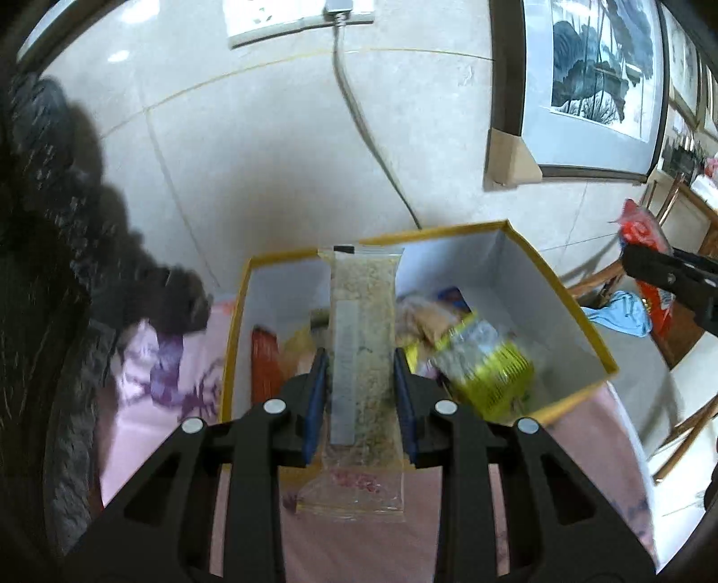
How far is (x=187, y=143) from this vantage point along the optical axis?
0.883 feet

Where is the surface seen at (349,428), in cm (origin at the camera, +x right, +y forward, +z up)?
(-0.4, 10.6, -6.1)

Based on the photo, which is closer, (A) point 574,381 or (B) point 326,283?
(A) point 574,381

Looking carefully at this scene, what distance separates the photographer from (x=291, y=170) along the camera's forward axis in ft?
1.097

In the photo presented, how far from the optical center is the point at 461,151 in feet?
1.179

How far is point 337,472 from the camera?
98 millimetres

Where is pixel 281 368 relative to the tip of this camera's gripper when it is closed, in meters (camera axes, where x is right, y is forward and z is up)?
(-0.076, 0.126, -0.047)

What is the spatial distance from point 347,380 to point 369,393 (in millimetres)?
11

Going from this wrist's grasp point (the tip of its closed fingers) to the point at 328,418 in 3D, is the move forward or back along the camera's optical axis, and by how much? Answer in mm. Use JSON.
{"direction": "back", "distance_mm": 23}

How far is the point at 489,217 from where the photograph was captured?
1.498 feet

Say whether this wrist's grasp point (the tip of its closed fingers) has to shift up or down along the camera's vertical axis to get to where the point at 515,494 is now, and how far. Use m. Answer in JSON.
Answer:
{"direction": "down", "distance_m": 0.018}

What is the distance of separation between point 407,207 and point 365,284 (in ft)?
1.042

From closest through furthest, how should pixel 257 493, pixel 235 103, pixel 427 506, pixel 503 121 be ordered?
pixel 257 493 → pixel 427 506 → pixel 235 103 → pixel 503 121

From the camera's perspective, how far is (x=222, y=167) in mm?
306

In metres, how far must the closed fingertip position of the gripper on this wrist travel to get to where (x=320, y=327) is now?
0.207

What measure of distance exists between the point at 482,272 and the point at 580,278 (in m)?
0.663

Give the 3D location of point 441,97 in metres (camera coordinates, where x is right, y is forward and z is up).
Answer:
(0.112, 0.297, 0.255)

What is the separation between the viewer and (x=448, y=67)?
26.5 cm

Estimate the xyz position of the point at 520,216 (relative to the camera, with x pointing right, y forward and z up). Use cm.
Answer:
(32.2, 46.8, 13.8)

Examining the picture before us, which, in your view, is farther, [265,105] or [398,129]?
[398,129]

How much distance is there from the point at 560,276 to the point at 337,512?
836 millimetres

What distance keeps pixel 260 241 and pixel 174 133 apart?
0.209 m

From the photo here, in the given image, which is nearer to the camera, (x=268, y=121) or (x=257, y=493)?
(x=257, y=493)

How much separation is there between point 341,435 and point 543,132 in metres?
0.474

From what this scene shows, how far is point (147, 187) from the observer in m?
0.287

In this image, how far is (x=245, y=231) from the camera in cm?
37.9

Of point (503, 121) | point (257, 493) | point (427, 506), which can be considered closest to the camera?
point (257, 493)
